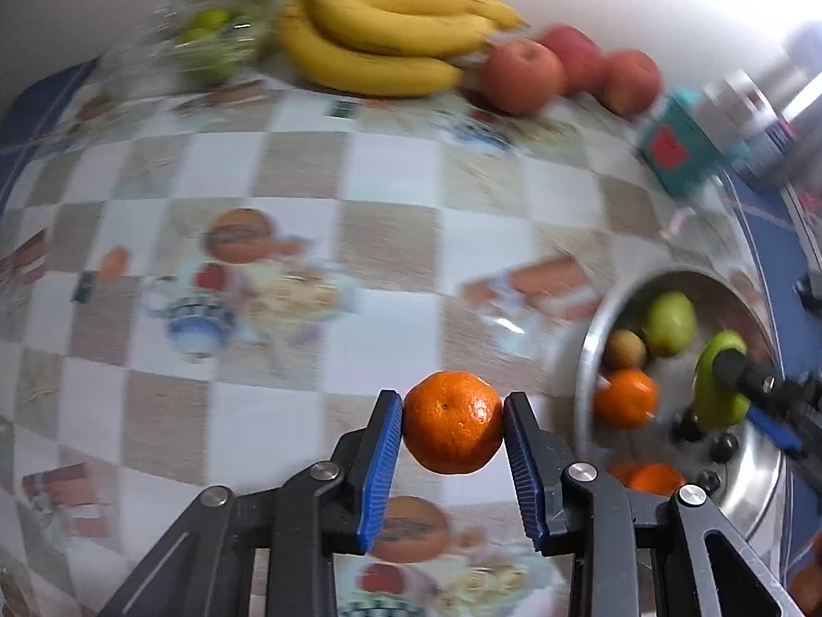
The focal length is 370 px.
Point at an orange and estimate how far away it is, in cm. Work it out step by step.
Location: (453, 413)
Endpoints: (452, 371), (452, 474)
Apparent size = 474 - 371 = 103 px
Physical size ~ 3.5 cm
Distance from the camera = focal length * physical size / apparent size = 370 * 3.5 / 103 = 12.6 cm
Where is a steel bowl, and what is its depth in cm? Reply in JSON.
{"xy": [740, 487], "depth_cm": 21.5}
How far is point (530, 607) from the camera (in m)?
0.165
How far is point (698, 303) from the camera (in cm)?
25.4
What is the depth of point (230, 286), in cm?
19.7
